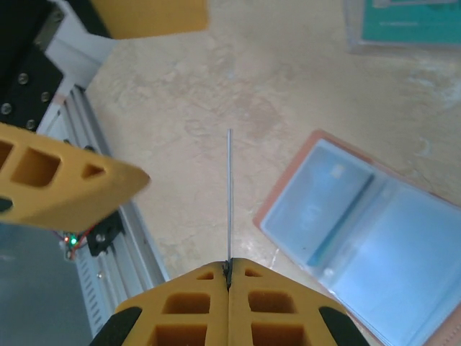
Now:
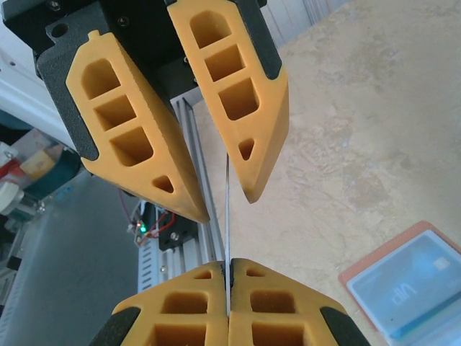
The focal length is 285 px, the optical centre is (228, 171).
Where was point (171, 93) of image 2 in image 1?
moved
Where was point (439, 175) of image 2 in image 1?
[322, 74]
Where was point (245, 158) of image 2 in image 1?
moved
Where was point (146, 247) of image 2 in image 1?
[81, 258]
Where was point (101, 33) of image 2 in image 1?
out of view
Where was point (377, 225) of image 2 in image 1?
[276, 152]
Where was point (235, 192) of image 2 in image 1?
[145, 169]
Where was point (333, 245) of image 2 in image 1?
[243, 189]
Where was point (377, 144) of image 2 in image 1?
[259, 63]
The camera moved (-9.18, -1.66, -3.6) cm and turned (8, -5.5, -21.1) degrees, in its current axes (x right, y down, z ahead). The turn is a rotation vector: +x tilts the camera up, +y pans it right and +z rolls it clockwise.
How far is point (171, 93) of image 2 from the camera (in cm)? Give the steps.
In image 1: it moved, so can't triangulate
Depth ≈ 14.8 cm
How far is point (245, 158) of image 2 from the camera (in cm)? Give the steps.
In image 1: it moved, so can't triangulate
Depth ≈ 8.6 cm
